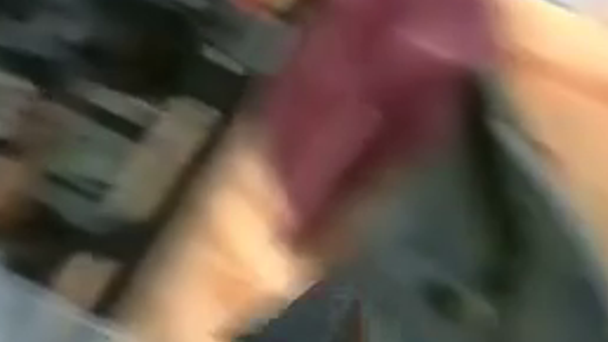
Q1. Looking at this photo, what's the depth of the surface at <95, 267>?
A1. approximately 29.2 in

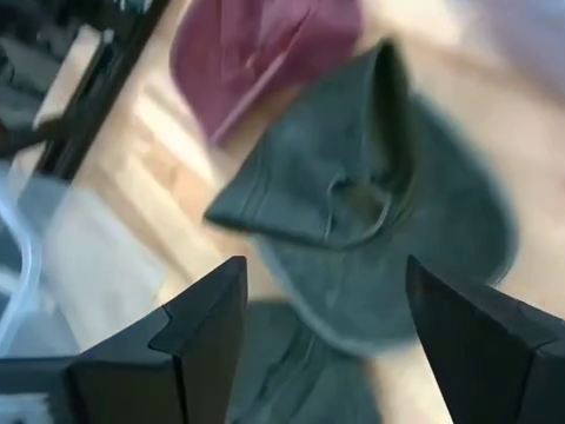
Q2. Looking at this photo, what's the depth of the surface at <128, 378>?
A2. approximately 1.7 in

